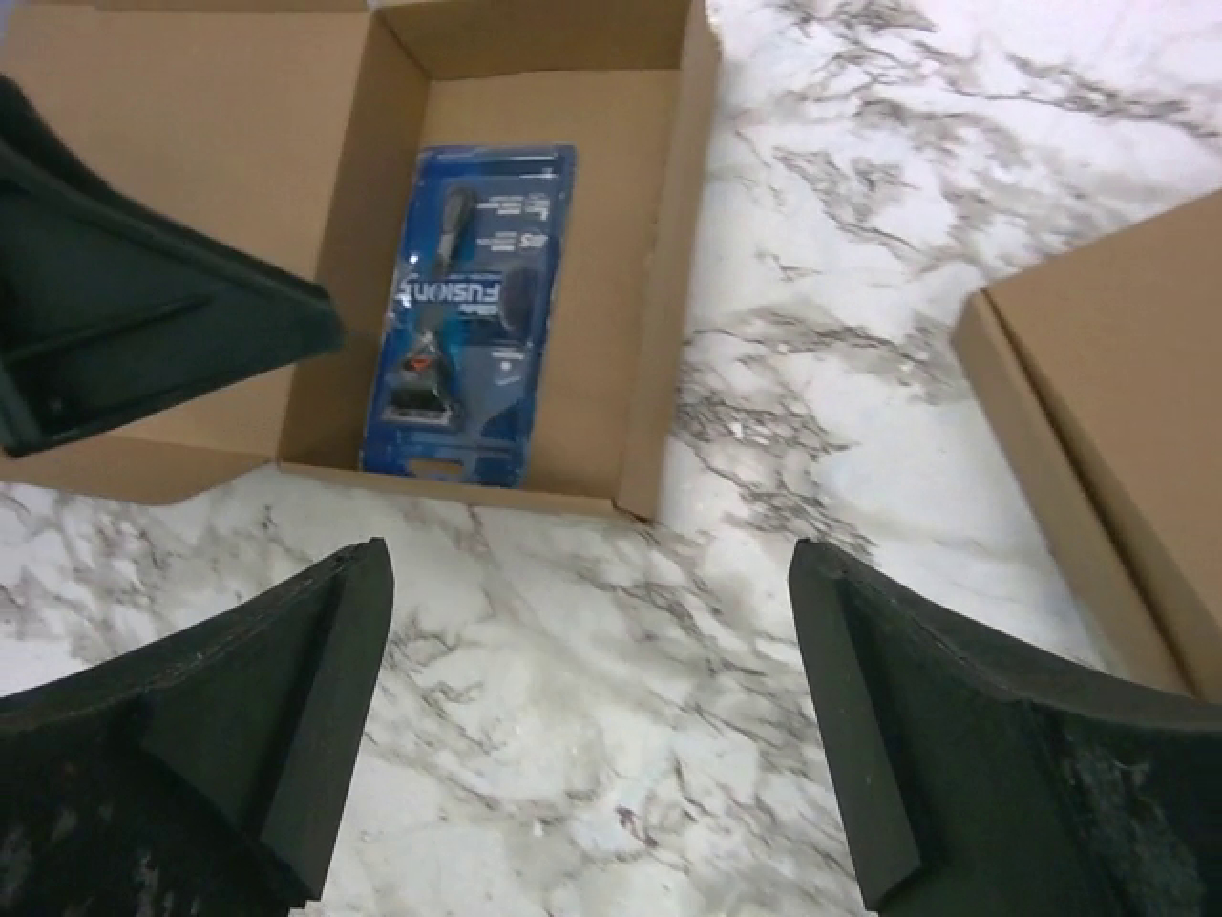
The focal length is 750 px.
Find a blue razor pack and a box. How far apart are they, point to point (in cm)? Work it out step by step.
Blue razor pack: pixel (464, 339), depth: about 41.1 cm
Box: pixel (264, 123), depth: about 40.6 cm
Difference in the image plane: about 16.1 cm
Depth difference = 41.1 - 40.6 = 0.5 cm
Distance = sqrt(difference in the image plane^2 + depth difference^2) = sqrt(16.1^2 + 0.5^2) = 16.1 cm
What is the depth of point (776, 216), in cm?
39.1
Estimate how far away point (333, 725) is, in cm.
11.9
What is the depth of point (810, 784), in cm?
34.3
